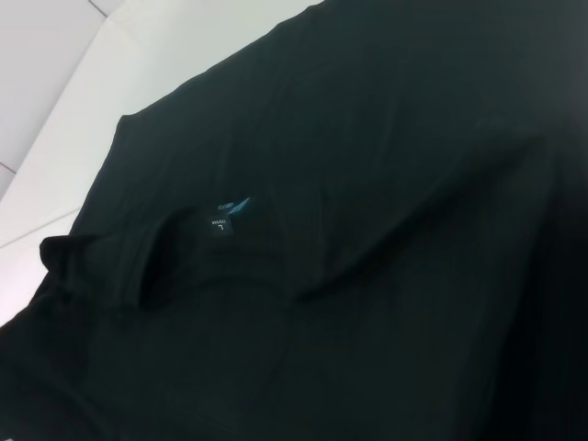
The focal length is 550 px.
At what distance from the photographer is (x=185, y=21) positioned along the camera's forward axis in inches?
29.96

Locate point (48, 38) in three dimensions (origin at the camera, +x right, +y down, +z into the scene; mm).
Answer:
(-466, -341, 1043)

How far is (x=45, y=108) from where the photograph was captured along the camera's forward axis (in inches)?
40.03

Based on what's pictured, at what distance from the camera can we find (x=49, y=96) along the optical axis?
102.7 cm

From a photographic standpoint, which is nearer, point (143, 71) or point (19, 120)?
point (143, 71)

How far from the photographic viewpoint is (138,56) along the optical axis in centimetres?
82.1

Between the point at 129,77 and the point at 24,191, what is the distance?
23.0 cm

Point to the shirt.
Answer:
[367,230]

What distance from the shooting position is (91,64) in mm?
1006

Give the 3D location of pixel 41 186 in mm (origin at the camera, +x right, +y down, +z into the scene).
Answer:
(-357, -50, 779)

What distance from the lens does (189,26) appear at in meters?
0.737

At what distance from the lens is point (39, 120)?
39.59 inches

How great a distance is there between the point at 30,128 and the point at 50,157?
7.86 inches

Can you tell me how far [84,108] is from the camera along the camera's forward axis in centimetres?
86.5

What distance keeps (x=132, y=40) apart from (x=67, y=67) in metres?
0.240

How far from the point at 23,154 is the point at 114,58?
24.1cm

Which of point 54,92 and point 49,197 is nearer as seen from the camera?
point 49,197
